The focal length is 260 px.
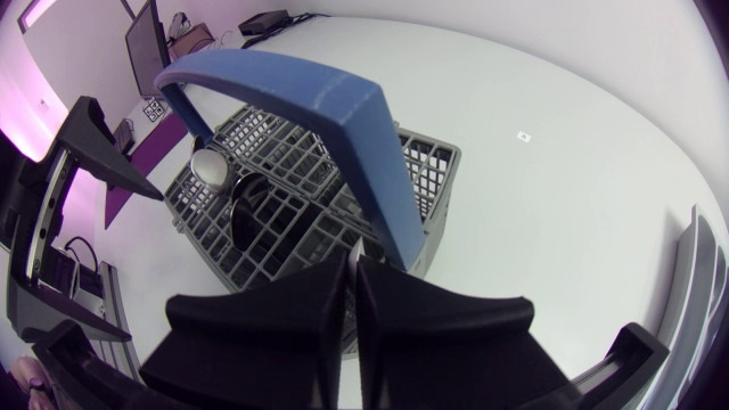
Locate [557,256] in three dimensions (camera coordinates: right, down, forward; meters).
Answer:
(0.204, 0.065, 0.195)

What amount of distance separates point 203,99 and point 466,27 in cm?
70.0

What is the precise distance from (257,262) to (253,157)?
0.282ft

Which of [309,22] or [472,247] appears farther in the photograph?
[309,22]

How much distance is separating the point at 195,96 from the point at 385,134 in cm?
80.4

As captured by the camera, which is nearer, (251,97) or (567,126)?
(251,97)

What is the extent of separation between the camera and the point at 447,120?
1.082 ft

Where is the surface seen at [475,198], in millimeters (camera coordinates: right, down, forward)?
(130, 7, 256)

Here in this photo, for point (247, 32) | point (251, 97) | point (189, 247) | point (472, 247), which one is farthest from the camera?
point (247, 32)

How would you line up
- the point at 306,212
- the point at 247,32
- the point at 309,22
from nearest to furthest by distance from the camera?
the point at 306,212 → the point at 309,22 → the point at 247,32

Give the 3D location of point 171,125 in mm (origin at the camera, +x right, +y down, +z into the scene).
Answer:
(-508, -184, 574)

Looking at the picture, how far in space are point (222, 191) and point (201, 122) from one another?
0.081 m

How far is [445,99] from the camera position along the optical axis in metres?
0.353

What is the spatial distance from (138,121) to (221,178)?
3.371 ft

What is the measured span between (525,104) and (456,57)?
0.564 feet

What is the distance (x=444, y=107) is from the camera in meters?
0.343

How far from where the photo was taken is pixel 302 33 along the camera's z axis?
67.7 centimetres

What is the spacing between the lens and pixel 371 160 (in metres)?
0.064

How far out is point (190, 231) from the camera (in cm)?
16.4

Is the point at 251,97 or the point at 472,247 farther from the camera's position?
the point at 472,247

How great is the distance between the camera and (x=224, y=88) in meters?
0.072

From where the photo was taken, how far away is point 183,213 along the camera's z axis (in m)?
0.179

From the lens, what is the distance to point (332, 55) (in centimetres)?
52.3
